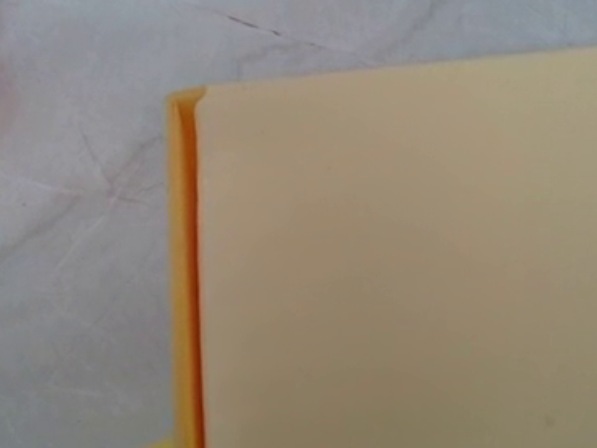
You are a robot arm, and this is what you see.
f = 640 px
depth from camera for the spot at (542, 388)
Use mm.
55 mm.
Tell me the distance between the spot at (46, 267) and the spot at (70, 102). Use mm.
53 mm.
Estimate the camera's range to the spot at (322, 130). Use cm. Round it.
6 cm.
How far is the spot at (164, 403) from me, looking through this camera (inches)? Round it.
6 in.
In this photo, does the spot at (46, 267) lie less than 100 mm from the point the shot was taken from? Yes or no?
No.
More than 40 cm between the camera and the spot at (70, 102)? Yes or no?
No.
